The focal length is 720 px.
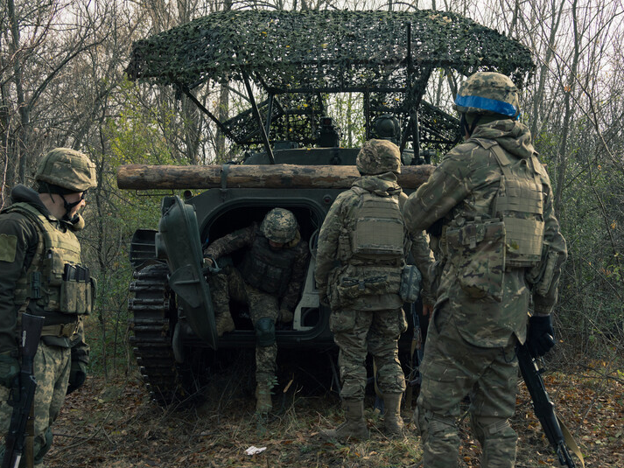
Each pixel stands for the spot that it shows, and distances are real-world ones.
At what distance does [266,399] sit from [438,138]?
4.56m

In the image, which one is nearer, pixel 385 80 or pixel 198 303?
pixel 198 303

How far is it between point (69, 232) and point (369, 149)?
7.39ft

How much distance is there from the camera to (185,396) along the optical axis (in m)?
6.42

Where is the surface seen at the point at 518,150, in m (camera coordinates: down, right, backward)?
(-0.40, 0.99, -3.40)

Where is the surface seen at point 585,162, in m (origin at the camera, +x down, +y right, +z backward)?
(-0.74, 2.82, -7.31)

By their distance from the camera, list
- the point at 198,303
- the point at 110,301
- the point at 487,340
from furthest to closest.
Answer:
the point at 110,301, the point at 198,303, the point at 487,340

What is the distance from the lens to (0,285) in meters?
3.35

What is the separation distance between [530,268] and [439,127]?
560 centimetres

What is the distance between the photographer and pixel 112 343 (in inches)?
350

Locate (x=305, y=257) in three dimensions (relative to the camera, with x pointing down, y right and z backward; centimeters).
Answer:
(21, -5, -641)

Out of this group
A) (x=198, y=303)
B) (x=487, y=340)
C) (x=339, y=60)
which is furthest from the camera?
(x=339, y=60)

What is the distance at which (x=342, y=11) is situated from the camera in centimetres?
719

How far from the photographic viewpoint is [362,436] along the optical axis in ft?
17.1

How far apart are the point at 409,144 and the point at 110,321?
524 cm

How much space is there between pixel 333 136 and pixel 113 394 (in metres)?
3.62

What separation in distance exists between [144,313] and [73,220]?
2.14 metres

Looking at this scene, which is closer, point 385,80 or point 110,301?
point 385,80

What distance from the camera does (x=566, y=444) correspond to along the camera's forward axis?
3805 mm

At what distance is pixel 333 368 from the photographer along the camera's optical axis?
6400 millimetres

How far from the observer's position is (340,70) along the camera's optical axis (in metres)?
6.66

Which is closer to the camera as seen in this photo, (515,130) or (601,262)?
(515,130)

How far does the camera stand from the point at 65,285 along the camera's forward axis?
355cm
